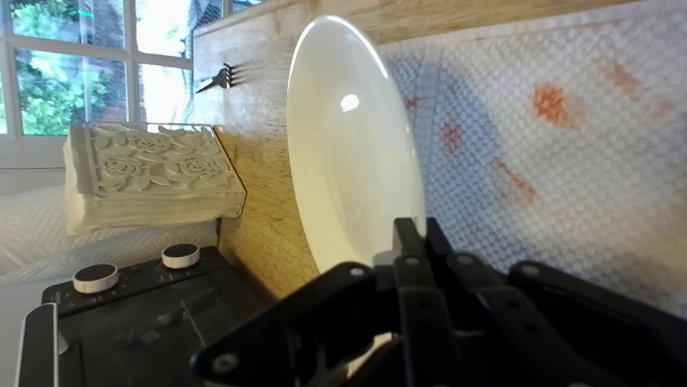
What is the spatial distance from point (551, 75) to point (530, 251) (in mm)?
81

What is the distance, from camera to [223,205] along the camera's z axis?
0.47 metres

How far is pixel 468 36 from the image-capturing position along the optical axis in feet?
0.69

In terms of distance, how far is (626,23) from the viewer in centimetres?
15.3

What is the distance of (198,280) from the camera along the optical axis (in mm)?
443

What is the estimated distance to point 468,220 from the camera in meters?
0.22

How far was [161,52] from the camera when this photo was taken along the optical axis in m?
1.51

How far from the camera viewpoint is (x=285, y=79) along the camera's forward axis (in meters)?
0.39

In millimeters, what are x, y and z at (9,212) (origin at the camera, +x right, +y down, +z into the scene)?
(-361, 17, 423)

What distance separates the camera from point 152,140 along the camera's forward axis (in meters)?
0.50

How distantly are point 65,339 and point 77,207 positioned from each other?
123 millimetres

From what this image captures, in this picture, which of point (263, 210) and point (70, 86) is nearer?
point (263, 210)

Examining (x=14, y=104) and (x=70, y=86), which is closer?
(x=14, y=104)

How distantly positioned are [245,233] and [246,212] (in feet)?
0.09

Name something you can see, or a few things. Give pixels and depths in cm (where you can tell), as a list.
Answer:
- white paper towel [580,177]: 16.7 cm
- white oval plate [349,140]

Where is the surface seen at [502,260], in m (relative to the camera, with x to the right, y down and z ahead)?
(0.078, 0.033, 0.199)

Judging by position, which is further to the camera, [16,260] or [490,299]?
[16,260]

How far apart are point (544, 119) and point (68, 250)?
0.50 m
